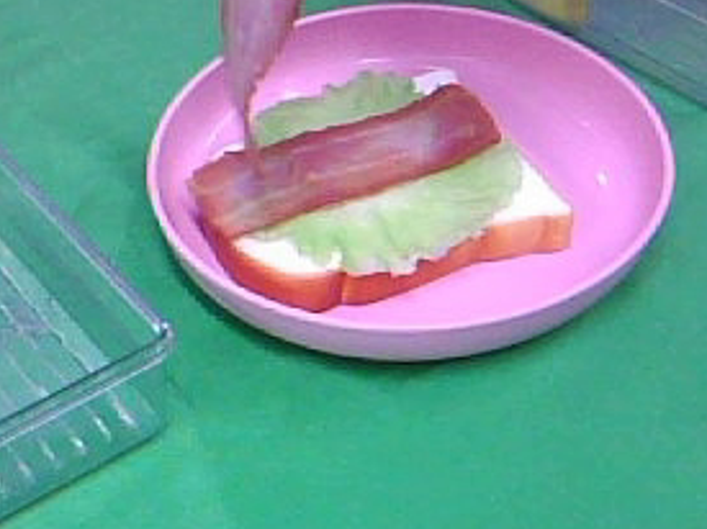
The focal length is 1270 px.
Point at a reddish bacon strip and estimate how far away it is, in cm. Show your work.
Pixel: (255, 186)
Edges: (199, 205), (488, 112)
Span in the image = √((488 - 199)² + (205 - 112)²) = 304 px
Physical span ≈ 12.6 cm
Depth = focal length × physical span / span in the image = 1270 × 12.6 / 304 = 52.6 cm
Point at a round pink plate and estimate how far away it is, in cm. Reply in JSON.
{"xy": [564, 101], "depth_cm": 55.7}
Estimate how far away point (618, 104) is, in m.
0.54
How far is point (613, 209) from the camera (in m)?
0.52
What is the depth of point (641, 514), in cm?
43.4
